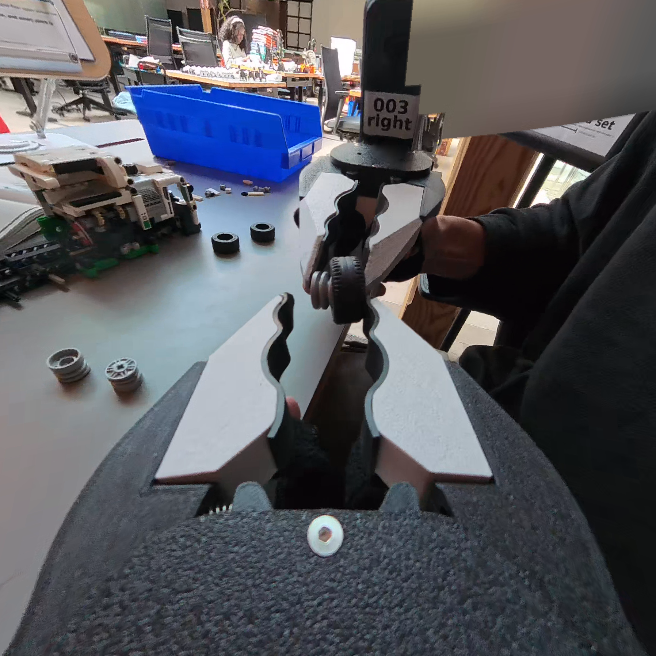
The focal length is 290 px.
**Question:** At what distance from the camera does the grey table @ [169, 322] appear?
**Answer:** Depth: 24.5 centimetres.

**Question:** camera to the spot at [563, 221] distance pls
**Answer:** It's about 31.2 centimetres away.

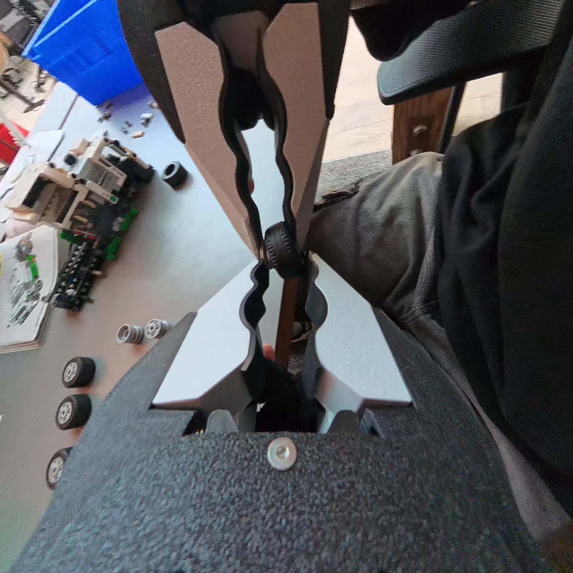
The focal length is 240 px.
**Question:** At what distance from the camera does the bench @ [173, 254] appear?
**Answer:** Depth: 26.4 centimetres.

**Question:** camera to the spot at [409, 219] distance pls
**Answer:** It's about 28.5 centimetres away.

